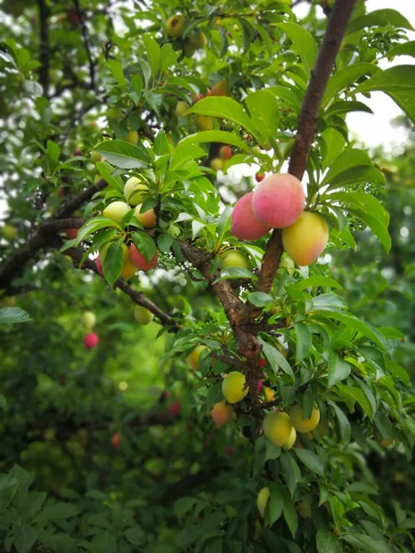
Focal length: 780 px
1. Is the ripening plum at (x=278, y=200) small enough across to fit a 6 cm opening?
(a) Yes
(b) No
a
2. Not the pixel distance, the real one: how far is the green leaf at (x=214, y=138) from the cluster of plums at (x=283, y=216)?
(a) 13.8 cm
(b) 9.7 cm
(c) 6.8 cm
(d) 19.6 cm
b
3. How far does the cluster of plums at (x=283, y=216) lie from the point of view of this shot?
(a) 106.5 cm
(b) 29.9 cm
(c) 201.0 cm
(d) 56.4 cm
d
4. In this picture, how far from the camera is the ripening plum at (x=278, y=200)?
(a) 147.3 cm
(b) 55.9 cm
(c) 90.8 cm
b
